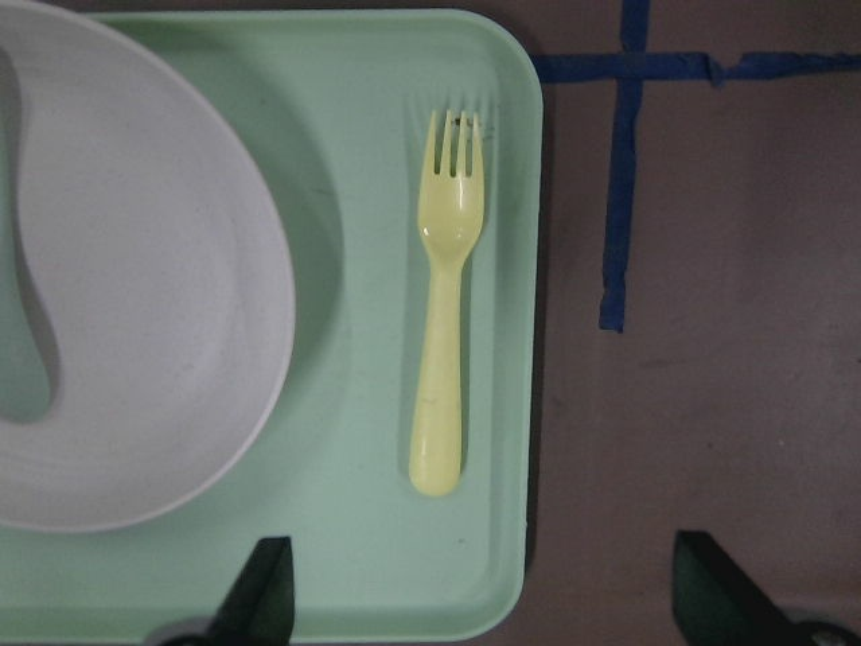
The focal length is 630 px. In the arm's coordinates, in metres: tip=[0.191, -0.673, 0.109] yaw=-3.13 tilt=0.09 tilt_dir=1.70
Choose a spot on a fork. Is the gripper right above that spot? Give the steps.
Fork: at (452, 189)
Going straight down, the gripper lands at: (460, 415)
Gap right in the picture ≈ -0.001 m
Gap up in the picture ≈ 0.093 m
Picture right, in the arm's axes = (cos(yaw), sin(yaw)) = (cos(-3.13), sin(-3.13)) = (-1.000, -0.012)
Picture up, in the arm's axes = (-sin(yaw), cos(yaw)) = (0.012, -1.000)
Move = gap right × picture right + gap up × picture up = -0.001 × (-1.000, -0.012) + 0.093 × (0.012, -1.000) = (0.002, -0.093) m
Goal = tip + move = (0.191, -0.673) + (0.002, -0.093) = (0.193, -0.766) m
Length of the move = √(0.002² + (-0.093)²) = 0.093 m
Lined up (within 0.02 m)? 0.093 ≥ 0.02, so no
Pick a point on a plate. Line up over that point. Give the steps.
Plate: at (156, 256)
Going straight down, the gripper lands at: (460, 415)
Gap right in the picture ≈ -0.118 m
Gap up in the picture ≈ 0.070 m
Picture right, in the arm's axes = (cos(yaw), sin(yaw)) = (cos(-3.13), sin(-3.13)) = (-1.000, -0.012)
Picture up, in the arm's axes = (-sin(yaw), cos(yaw)) = (0.012, -1.000)
Move = gap right × picture right + gap up × picture up = -0.118 × (-1.000, -0.012) + 0.070 × (0.012, -1.000) = (0.119, -0.069) m
Goal = tip + move = (0.191, -0.673) + (0.119, -0.069) = (0.310, -0.742) m
Length of the move = √(0.119² + (-0.069)²) = 0.138 m
Already lined up (within 0.02 m)? 0.138 ≥ 0.02, so no
